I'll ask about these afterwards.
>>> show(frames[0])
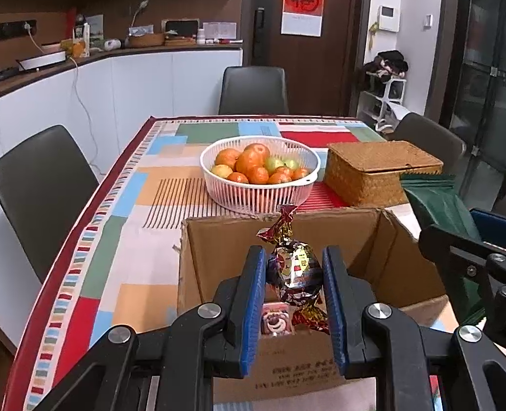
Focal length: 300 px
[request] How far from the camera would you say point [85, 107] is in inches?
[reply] About 55.2 in from the camera.
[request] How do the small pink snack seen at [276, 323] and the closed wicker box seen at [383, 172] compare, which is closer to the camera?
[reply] Closer: the small pink snack
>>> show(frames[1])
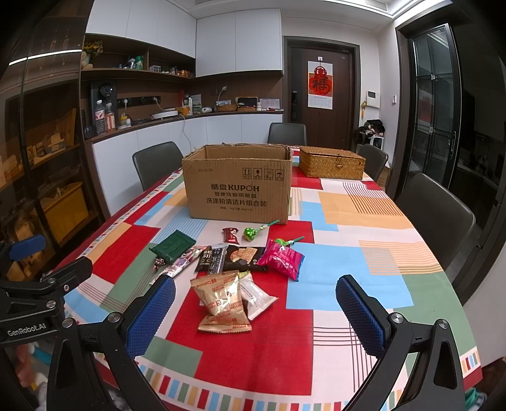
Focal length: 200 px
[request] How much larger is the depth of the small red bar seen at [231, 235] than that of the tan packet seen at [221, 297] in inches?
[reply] 5.9 in more distance.
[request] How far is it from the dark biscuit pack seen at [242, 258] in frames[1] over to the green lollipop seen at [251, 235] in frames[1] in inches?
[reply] That's roughly 2.6 in.
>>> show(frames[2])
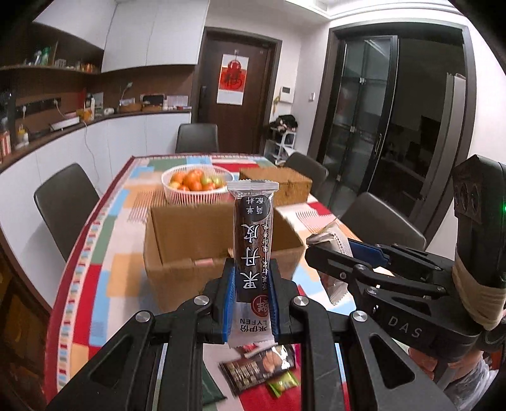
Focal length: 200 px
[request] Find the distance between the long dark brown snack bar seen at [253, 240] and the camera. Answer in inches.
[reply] Its depth is about 4.3 in.
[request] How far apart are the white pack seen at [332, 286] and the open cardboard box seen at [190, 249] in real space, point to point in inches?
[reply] Straight line: 12.7 in.
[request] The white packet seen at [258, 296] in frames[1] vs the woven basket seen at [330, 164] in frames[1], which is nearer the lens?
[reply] It looks like the white packet is nearer.
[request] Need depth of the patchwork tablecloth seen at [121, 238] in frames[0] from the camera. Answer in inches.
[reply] That's 20.0 in.
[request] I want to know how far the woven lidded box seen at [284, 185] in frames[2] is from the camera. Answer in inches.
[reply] Maybe 26.0 in.
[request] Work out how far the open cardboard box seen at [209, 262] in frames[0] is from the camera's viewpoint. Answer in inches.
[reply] Depth: 13.4 in.
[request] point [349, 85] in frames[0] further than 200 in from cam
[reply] nope
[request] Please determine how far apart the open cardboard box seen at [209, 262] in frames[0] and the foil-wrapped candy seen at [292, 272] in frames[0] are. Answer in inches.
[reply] Roughly 9.2 in.
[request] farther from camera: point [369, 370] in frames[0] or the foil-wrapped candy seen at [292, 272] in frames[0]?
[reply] The foil-wrapped candy seen at [292, 272] in frames[0].
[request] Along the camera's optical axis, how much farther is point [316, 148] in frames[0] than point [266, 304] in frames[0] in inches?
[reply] 19.7 in.
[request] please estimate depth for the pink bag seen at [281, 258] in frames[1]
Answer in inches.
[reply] 11.9 in or so.
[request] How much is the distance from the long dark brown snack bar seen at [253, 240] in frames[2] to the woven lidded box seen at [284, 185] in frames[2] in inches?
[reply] I get 22.7 in.
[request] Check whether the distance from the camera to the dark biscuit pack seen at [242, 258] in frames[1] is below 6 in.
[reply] nope
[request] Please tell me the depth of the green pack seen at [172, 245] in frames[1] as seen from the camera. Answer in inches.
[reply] Its depth is about 13.5 in.
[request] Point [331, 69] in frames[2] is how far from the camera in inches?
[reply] Looks like 57.4 in.
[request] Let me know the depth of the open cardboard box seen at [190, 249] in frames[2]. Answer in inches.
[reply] Close to 15.4 in.
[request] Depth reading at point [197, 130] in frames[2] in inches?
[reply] Estimated at 62.9 in.
